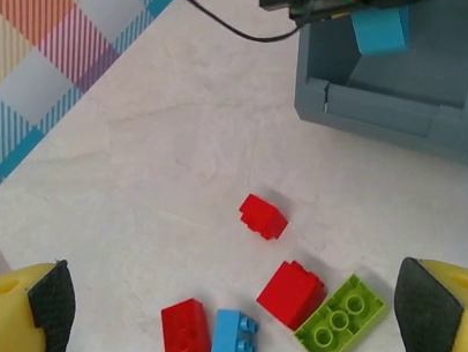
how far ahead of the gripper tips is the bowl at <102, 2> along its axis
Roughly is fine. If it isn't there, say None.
None
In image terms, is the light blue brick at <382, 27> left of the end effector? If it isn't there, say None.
no
